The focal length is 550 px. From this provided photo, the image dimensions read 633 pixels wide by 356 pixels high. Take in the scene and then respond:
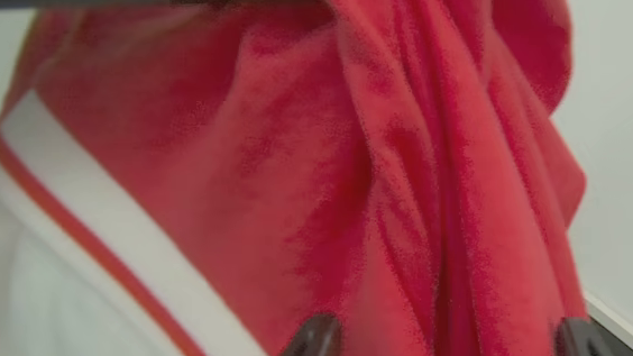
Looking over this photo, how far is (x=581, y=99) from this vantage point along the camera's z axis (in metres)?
0.745

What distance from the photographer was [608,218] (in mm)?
728

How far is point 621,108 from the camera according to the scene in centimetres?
68.5

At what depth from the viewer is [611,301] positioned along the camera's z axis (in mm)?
745
